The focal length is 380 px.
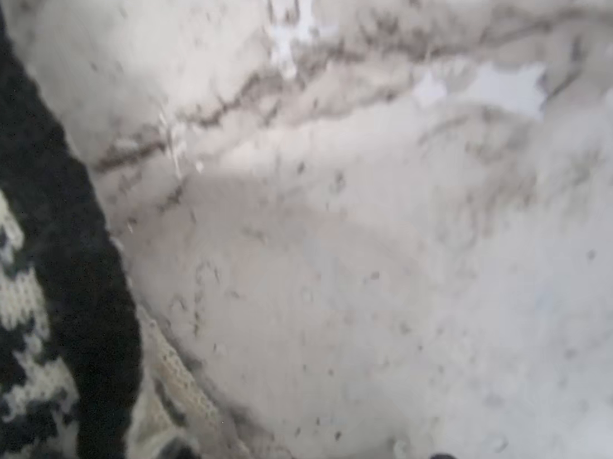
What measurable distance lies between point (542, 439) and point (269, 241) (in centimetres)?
9.0

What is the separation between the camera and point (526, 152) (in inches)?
4.41

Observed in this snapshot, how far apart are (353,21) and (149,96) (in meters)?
0.057

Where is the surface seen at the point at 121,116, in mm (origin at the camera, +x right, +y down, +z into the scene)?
(-51, -29, 99)

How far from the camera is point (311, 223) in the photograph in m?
0.105

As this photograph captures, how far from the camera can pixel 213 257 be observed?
0.332ft

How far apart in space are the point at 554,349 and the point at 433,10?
0.089 meters

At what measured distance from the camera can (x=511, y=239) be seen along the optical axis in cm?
11.1

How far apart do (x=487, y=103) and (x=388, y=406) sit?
7.9 cm

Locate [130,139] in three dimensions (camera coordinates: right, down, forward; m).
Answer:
(-0.049, -0.023, 0.099)

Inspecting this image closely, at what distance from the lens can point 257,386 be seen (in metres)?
0.102

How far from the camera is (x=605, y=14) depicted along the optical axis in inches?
4.52

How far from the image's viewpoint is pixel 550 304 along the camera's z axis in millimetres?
112

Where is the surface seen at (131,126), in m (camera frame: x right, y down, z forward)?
(-0.049, -0.027, 0.099)

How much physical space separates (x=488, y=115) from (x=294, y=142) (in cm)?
5.0

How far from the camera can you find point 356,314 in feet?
0.347

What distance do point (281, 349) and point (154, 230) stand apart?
0.155 feet

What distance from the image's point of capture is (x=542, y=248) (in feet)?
0.368
